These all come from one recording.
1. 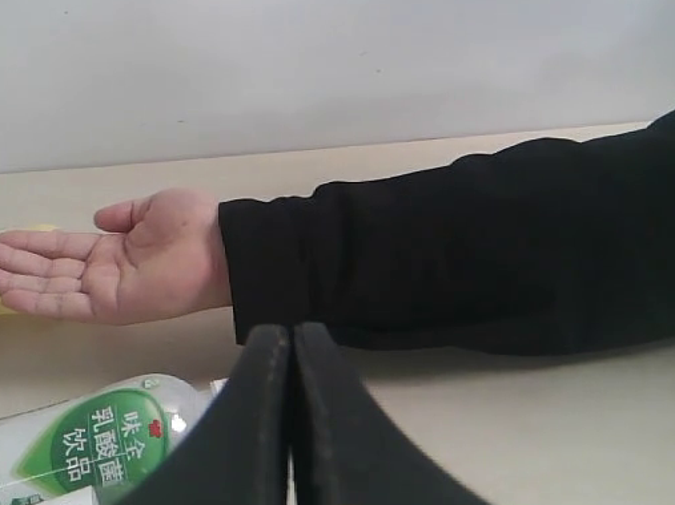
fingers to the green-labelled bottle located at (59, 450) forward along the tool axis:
129 millimeters.
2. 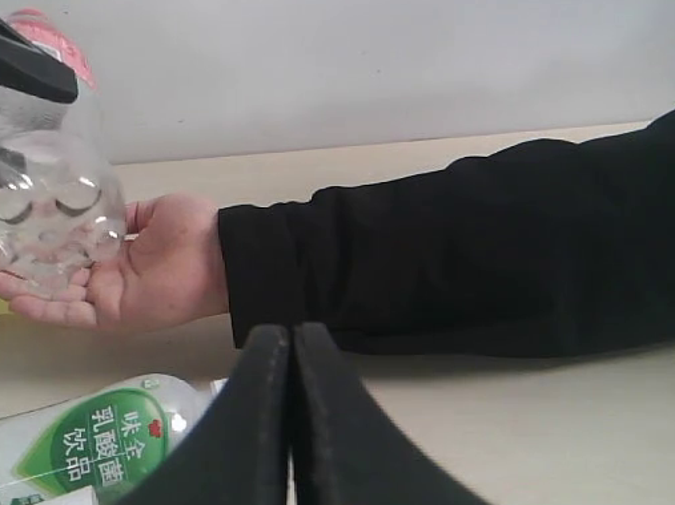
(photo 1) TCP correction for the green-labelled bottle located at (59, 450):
Left: 96 millimeters and down: 131 millimeters.
